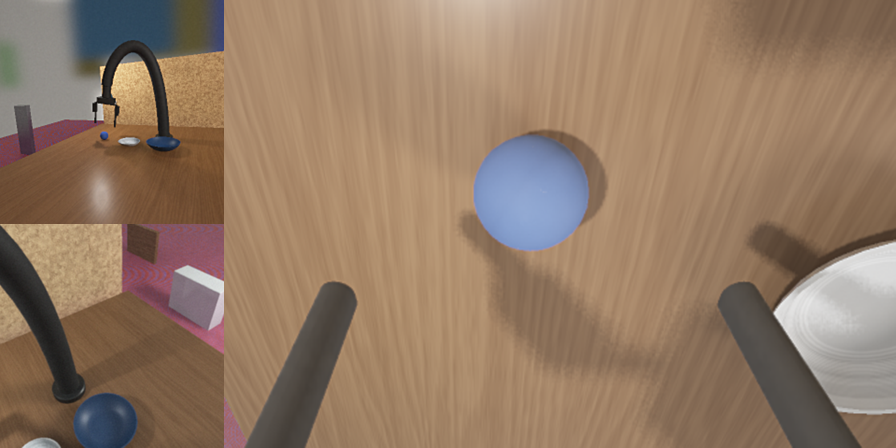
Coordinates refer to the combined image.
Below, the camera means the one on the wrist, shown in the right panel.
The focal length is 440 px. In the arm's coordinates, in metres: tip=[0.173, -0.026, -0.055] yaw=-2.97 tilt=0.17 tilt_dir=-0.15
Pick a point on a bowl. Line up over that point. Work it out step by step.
Bowl: pixel (866, 326)
Spot straight below the gripper: (548, 226)
Error right in the image ≈ 0.154 m
Error up in the image ≈ -0.067 m
Image right, in the arm's axes = (cos(yaw), sin(yaw)) = (cos(-2.97), sin(-2.97)) = (-0.985, -0.171)
Image up, in the arm's axes = (-sin(yaw), cos(yaw)) = (0.171, -0.985)
Move = error right × image right + error up × image up = 0.154 × (-0.985, -0.171) + (-0.067) × (0.171, -0.985) = (-0.163, 0.040) m
New position = tip + move = (0.173, -0.026) + (-0.163, 0.040) = (0.010, 0.014) m
Distance to move = √((-0.163)² + 0.040²) = 0.168 m
Lined up before the move (within 0.02 m)? 0.168 ≥ 0.02, so no
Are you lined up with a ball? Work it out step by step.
Ball: pixel (531, 193)
Spot straight below the gripper: (548, 226)
Error right in the image ≈ -0.007 m
Error up in the image ≈ 0.012 m
Image right, in the arm's axes = (cos(yaw), sin(yaw)) = (cos(-2.97), sin(-2.97)) = (-0.985, -0.171)
Image up, in the arm's axes = (-sin(yaw), cos(yaw)) = (0.171, -0.985)
Move = error right × image right + error up × image up = -0.007 × (-0.985, -0.171) + 0.012 × (0.171, -0.985) = (0.009, -0.011) m
New position = tip + move = (0.173, -0.026) + (0.009, -0.011) = (0.182, -0.037) m
Distance to move = √(0.009² + (-0.011)²) = 0.014 m
Lined up (within 0.02 m)? 0.014 < 0.02, so yes
